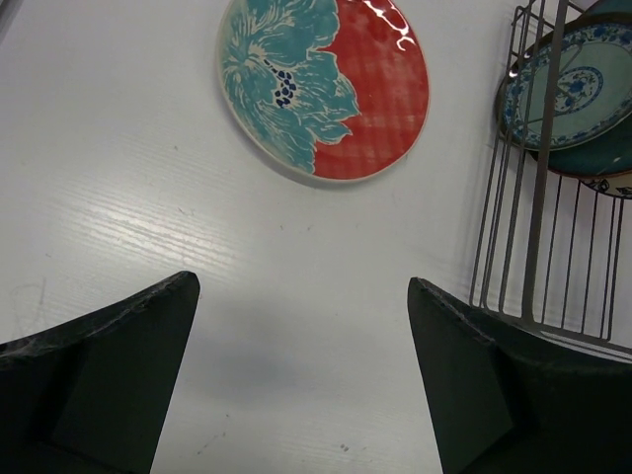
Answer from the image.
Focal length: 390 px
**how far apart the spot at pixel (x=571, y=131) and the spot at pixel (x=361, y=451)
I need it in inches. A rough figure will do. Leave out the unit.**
15

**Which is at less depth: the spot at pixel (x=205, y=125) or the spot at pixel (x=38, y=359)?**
spot at pixel (x=38, y=359)

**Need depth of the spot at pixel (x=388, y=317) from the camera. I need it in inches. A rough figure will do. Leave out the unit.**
15

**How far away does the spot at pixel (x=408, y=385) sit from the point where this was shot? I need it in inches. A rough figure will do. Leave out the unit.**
15

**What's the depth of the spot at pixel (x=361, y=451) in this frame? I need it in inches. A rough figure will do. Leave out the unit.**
15

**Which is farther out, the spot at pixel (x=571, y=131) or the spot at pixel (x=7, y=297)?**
spot at pixel (x=571, y=131)

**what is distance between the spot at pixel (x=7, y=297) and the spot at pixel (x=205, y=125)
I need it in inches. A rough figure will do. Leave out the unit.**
8

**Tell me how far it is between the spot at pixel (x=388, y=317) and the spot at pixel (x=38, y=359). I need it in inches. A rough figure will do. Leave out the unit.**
14

